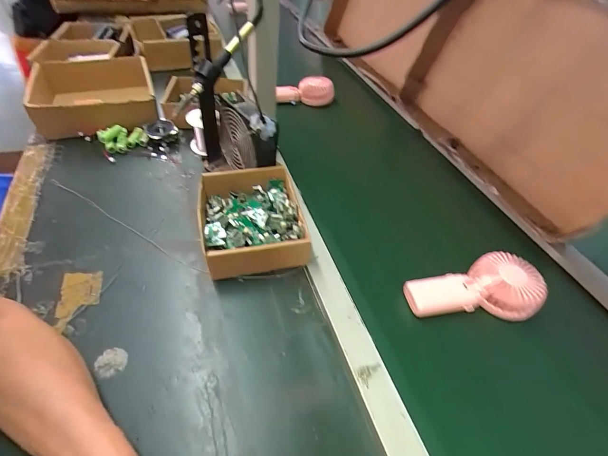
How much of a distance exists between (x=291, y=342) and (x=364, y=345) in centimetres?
8.7

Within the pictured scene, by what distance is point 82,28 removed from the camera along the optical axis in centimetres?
84.4

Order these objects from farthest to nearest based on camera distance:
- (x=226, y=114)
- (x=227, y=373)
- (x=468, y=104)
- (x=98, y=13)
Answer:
(x=98, y=13), (x=468, y=104), (x=226, y=114), (x=227, y=373)

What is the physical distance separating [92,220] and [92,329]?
0.180m

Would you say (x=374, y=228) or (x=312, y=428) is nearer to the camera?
(x=312, y=428)

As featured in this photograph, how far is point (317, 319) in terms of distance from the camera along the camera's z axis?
39.8 centimetres

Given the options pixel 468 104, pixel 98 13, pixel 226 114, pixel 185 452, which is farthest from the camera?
pixel 98 13

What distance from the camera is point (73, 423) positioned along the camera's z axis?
0.845 feet

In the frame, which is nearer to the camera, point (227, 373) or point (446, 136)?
point (227, 373)

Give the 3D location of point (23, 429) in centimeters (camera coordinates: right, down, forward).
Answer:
(-23.1, 16.6, 26.3)

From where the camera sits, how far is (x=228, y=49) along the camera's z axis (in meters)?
0.475

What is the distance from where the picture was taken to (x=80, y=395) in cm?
27.6

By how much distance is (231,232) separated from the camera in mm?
443

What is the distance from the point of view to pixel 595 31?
47.9cm

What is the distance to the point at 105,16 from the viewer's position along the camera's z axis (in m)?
1.024

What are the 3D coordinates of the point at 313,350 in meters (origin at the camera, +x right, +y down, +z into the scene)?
(0.011, 0.143, 0.373)

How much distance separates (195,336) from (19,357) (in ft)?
0.509

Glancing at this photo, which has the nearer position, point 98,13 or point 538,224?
point 538,224

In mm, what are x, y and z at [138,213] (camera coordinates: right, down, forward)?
(-252, -21, 488)

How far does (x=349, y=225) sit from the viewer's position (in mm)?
582

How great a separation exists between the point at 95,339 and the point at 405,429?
1.148 ft

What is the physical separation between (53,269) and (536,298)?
62.2cm

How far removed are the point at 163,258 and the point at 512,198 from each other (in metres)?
0.574
